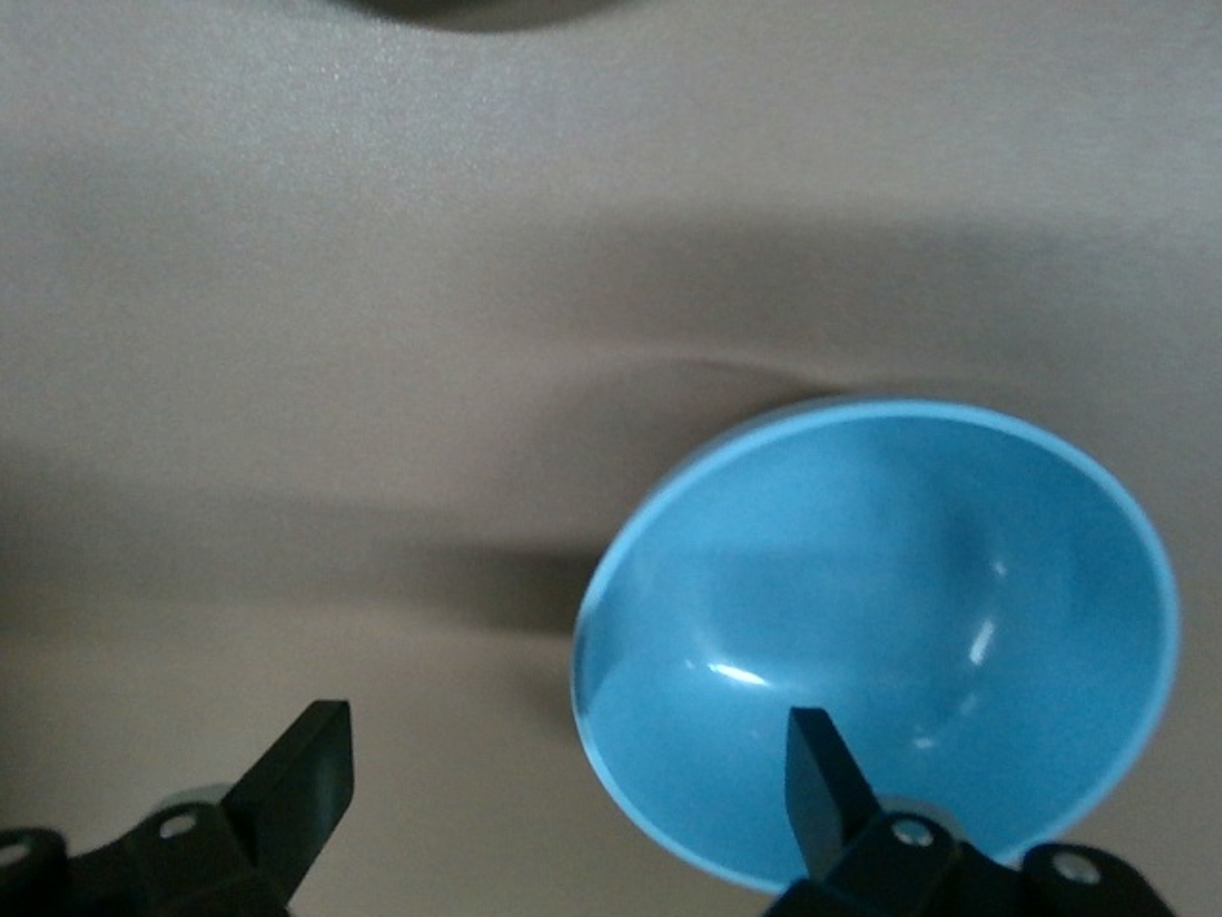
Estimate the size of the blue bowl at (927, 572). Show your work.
Physical size ~ 13.7 cm
Edges: (574, 676), (1176, 597)
Apparent size = sqrt((1176 - 574)**2 + (676 - 597)**2) = 607 px
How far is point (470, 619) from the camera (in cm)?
22.9
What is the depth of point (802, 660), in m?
0.22
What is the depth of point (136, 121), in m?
0.18
